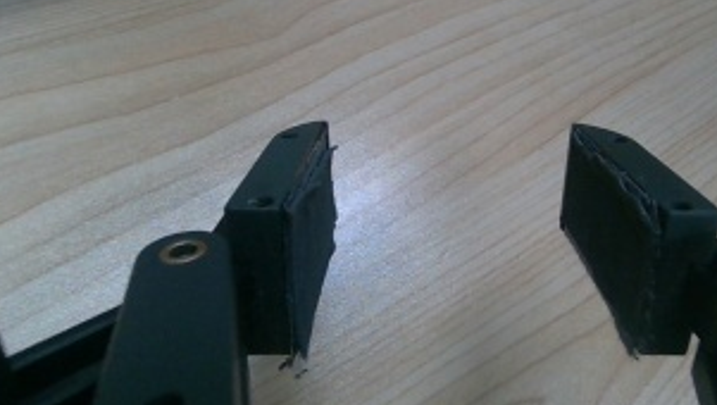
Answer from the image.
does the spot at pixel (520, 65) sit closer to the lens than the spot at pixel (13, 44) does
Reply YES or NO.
NO
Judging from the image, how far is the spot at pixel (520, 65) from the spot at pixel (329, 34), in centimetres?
About 6.4 cm
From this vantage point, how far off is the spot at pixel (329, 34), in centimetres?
About 15.8 cm
